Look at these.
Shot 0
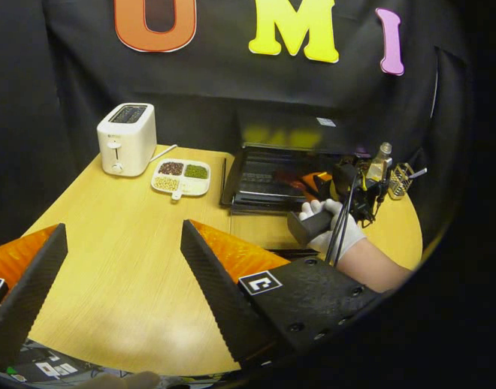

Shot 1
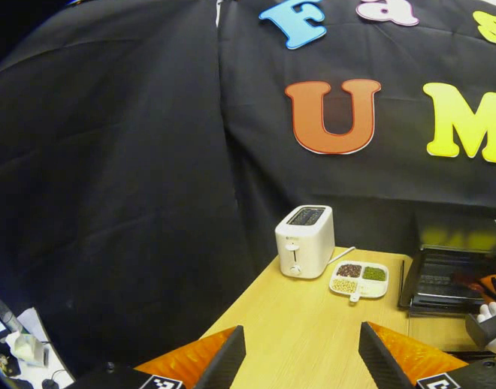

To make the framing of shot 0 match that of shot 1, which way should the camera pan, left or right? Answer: left
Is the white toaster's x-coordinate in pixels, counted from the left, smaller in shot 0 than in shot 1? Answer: yes
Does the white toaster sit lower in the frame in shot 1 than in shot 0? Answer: yes
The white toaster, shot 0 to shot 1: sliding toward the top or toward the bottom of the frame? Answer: toward the bottom
